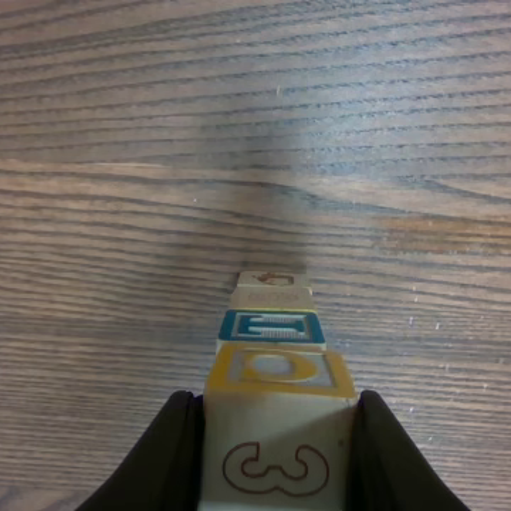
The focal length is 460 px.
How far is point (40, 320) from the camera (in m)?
0.218
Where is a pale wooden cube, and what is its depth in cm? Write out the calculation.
Position in the image: (281, 396)
Opposite edges: (206, 425), (349, 432)
Size in the image = √((349 − 206)² + (432 − 425)²) = 143 px
True size ≈ 2.6 cm
Distance from the camera = focal length × true size / size in the image = 460 × 2.6 / 143 = 8.4 cm
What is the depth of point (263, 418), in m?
0.083
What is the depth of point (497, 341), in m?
0.216
